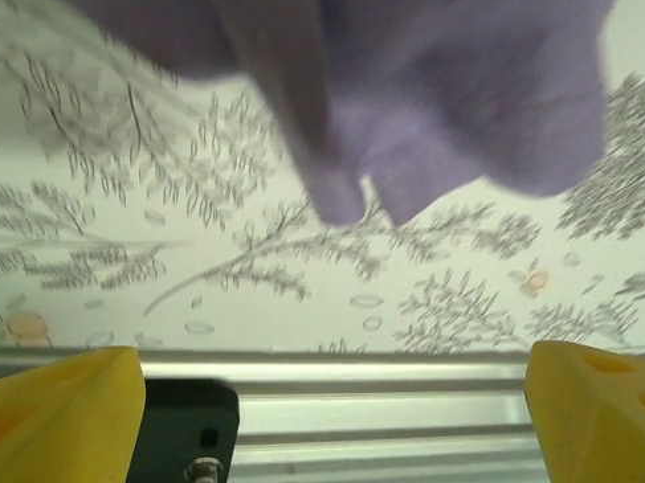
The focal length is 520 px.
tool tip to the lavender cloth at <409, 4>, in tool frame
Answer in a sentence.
To land the fingertips on the lavender cloth at <409, 4>, translate the gripper 1.6 cm to the right, 5.7 cm up and 4.2 cm forward.
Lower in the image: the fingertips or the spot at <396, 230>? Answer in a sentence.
The fingertips are lower in the image.
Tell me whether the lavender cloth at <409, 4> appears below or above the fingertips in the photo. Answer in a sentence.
In the photo, the lavender cloth at <409, 4> is above the fingertips.
